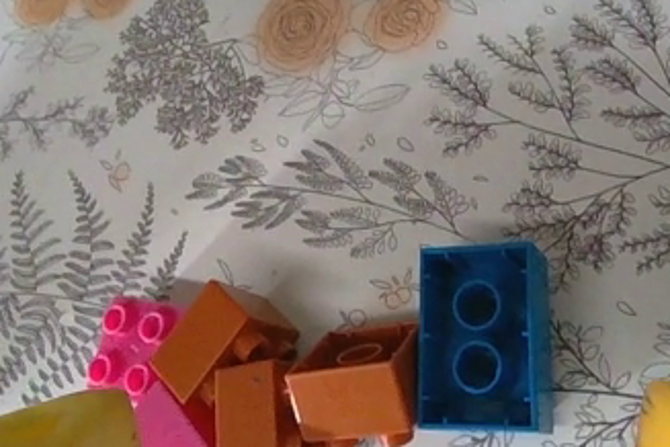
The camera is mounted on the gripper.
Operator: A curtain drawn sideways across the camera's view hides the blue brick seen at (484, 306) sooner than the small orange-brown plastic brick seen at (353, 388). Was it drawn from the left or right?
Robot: right
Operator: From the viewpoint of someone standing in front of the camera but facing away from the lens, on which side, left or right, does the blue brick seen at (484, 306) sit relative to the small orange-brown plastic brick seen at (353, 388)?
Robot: right
